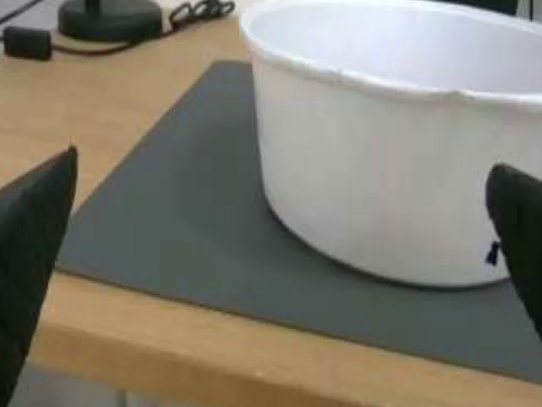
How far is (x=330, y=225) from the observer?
0.31m

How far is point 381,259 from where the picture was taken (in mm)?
307

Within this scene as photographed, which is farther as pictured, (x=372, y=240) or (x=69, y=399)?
(x=69, y=399)

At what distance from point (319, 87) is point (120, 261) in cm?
13.9

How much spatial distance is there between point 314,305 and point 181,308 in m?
0.07

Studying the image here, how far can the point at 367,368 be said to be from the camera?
26.4 centimetres

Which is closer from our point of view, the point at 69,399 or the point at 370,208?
the point at 370,208

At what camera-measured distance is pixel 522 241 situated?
0.371 feet

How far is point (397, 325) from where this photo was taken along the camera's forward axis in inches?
11.28

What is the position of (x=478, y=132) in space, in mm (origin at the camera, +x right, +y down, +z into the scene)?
(101, -26, 265)

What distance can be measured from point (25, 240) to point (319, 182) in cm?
21.7

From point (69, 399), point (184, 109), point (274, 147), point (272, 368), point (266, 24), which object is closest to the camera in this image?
point (272, 368)

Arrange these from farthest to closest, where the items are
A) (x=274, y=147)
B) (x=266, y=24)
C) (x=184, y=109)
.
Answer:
(x=184, y=109) > (x=266, y=24) > (x=274, y=147)

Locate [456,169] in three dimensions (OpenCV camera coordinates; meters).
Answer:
(0.094, -0.013, 0.276)

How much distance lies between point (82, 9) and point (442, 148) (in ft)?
1.92

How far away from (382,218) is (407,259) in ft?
0.08

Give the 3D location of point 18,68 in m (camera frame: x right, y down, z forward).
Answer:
(-0.282, -0.113, 0.575)

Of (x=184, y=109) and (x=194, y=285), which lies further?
(x=184, y=109)

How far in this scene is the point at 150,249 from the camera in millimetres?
324

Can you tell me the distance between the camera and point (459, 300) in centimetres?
30.7

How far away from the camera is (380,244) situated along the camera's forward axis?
30.3 centimetres

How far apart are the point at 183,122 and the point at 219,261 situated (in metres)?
0.19

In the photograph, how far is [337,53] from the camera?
1.472ft
